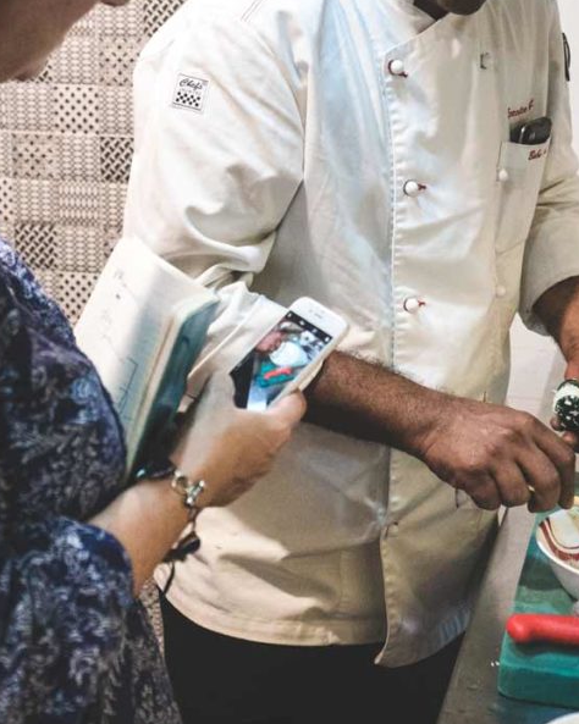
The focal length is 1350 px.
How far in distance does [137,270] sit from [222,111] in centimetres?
43

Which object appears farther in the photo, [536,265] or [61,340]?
[536,265]

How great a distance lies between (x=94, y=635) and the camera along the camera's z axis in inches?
34.3

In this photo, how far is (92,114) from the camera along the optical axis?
2.54 metres

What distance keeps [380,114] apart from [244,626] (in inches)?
25.2

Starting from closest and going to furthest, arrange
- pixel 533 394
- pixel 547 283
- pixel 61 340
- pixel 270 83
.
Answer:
pixel 61 340 < pixel 270 83 < pixel 547 283 < pixel 533 394

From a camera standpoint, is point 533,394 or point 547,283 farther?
point 533,394

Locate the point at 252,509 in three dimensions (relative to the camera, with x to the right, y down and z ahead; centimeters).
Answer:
(-5, 18, 164)

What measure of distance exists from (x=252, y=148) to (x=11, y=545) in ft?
2.26

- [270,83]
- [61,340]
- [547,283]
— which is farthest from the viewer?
[547,283]

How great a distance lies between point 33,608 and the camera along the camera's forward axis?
848mm

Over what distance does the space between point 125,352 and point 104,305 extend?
0.08 m

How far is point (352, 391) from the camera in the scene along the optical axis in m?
1.47

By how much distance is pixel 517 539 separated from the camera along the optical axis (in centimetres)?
163

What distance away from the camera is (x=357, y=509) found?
5.34ft

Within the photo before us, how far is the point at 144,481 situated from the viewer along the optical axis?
3.32 ft

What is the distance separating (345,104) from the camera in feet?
5.08

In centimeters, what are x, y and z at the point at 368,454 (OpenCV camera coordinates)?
(9, 11, 162)

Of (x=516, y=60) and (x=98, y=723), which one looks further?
(x=516, y=60)

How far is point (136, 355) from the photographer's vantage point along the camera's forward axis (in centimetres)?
106

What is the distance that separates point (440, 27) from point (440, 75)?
57 mm

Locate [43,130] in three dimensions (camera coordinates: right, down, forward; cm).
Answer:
(-48, -45, 257)

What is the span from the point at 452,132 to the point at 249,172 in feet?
0.95
